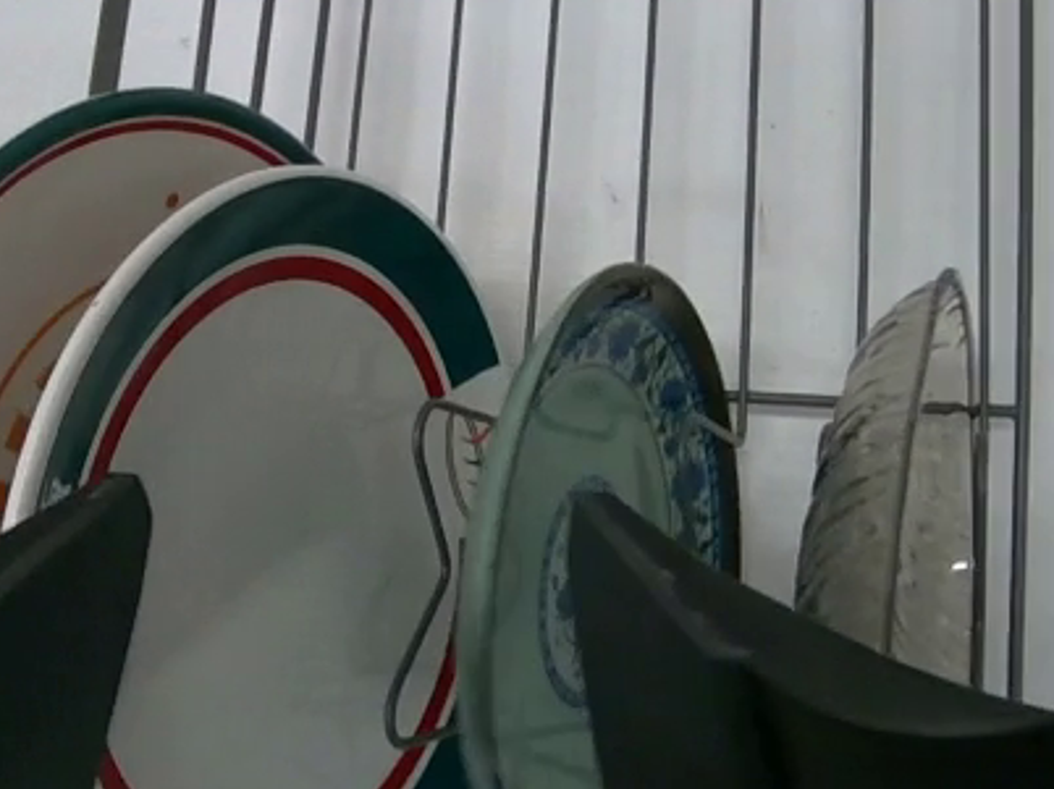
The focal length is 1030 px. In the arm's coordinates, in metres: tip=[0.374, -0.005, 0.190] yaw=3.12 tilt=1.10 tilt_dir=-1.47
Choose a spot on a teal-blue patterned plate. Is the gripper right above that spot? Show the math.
Teal-blue patterned plate: pixel (520, 591)
Spot straight below the gripper: (504, 560)
Offset right in the picture ≈ 0.016 m
Offset up in the picture ≈ -0.011 m
Picture right, in the arm's axes = (cos(yaw), sin(yaw)) = (cos(3.12), sin(3.12)) = (-1.000, 0.022)
Picture up, in the arm's axes = (-sin(yaw), cos(yaw)) = (-0.022, -1.000)
Move = offset right · picture right + offset up · picture up = 0.016 · (-1.000, 0.022) + (-0.011) · (-0.022, -1.000) = (-0.016, 0.011) m
Goal = tip + move = (0.374, -0.005) + (-0.016, 0.011) = (0.358, 0.006) m
Distance to move = √((-0.016)² + 0.011²) = 0.019 m
Lined up (within 0.02 m)? 0.019 < 0.02, so yes
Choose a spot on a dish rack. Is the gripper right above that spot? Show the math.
Dish rack: pixel (761, 14)
Spot straight below the gripper: (504, 560)
Offset right in the picture ≈ 0.085 m
Offset up in the picture ≈ 0.171 m
Picture right, in the arm's axes = (cos(yaw), sin(yaw)) = (cos(3.12), sin(3.12)) = (-1.000, 0.022)
Picture up, in the arm's axes = (-sin(yaw), cos(yaw)) = (-0.022, -1.000)
Move = offset right · picture right + offset up · picture up = 0.085 · (-1.000, 0.022) + 0.171 · (-0.022, -1.000) = (-0.089, -0.169) m
Goal = tip + move = (0.374, -0.005) + (-0.089, -0.169) = (0.285, -0.174) m
Distance to move = √((-0.089)² + (-0.169)²) = 0.191 m
Lined up (within 0.02 m)? 0.191 ≥ 0.02, so no
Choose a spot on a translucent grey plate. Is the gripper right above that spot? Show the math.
Translucent grey plate: pixel (892, 473)
Spot straight below the gripper: (504, 560)
Offset right in the picture ≈ 0.084 m
Offset up in the picture ≈ 0.009 m
Picture right, in the arm's axes = (cos(yaw), sin(yaw)) = (cos(3.12), sin(3.12)) = (-1.000, 0.022)
Picture up, in the arm's axes = (-sin(yaw), cos(yaw)) = (-0.022, -1.000)
Move = offset right · picture right + offset up · picture up = 0.084 · (-1.000, 0.022) + 0.009 · (-0.022, -1.000) = (-0.084, -0.007) m
Goal = tip + move = (0.374, -0.005) + (-0.084, -0.007) = (0.290, -0.012) m
Distance to move = √((-0.084)² + (-0.007)²) = 0.084 m
Lined up (within 0.02 m)? 0.084 ≥ 0.02, so no
